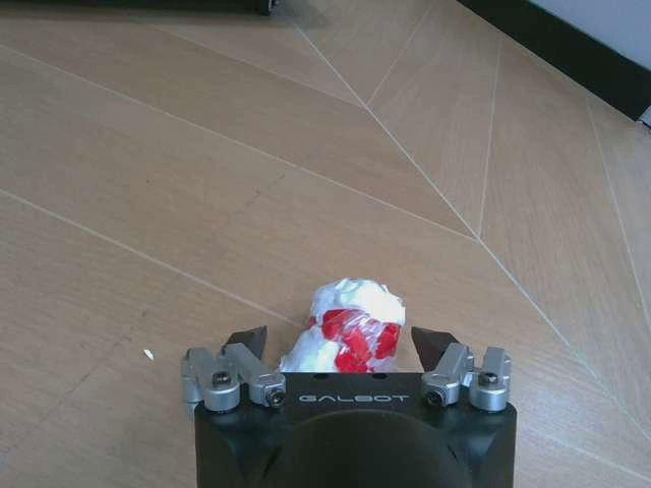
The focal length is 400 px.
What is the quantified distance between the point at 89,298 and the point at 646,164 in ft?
2.078

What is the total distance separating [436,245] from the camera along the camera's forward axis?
31.8 centimetres

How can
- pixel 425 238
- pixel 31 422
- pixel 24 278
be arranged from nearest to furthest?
1. pixel 31 422
2. pixel 24 278
3. pixel 425 238

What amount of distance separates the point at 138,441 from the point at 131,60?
0.369 metres

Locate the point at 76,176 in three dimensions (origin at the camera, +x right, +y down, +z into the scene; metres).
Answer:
(-0.176, -0.052, 0.286)

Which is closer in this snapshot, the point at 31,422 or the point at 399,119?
the point at 31,422

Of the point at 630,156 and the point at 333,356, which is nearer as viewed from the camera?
the point at 333,356

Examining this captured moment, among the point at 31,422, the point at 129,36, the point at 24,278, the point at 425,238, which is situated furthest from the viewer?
the point at 129,36

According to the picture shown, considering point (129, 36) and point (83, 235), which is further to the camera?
point (129, 36)

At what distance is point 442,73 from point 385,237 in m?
0.351

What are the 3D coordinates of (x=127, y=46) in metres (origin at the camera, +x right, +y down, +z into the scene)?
(-0.202, -0.213, 0.416)

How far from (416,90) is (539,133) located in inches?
6.40

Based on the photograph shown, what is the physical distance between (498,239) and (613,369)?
0.124 meters

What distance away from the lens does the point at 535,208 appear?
38.2cm

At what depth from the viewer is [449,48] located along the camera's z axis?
615mm

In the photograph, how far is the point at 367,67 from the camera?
506 millimetres

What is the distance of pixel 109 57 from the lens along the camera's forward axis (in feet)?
1.296

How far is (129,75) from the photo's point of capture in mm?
382

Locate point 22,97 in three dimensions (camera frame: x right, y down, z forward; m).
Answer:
(-0.248, -0.127, 0.329)

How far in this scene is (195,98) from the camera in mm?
380

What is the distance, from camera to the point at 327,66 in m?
0.483

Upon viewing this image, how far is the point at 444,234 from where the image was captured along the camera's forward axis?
329 millimetres

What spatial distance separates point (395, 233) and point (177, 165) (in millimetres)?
182
